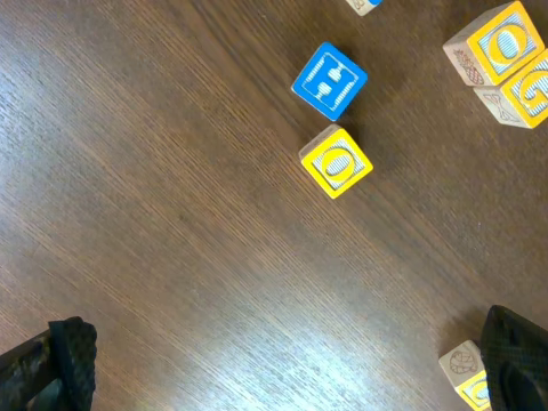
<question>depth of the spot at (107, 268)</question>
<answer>Around 267 millimetres.</answer>
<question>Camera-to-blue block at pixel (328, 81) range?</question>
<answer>Around 196 millimetres.</answer>
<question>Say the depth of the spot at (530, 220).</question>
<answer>Around 250 millimetres.</answer>
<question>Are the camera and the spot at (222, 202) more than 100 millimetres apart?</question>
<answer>Yes.</answer>
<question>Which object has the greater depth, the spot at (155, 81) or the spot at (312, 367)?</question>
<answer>The spot at (312, 367).</answer>
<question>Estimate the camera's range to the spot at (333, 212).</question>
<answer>Around 251 millimetres.</answer>
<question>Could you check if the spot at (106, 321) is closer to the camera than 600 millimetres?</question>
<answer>Yes.</answer>
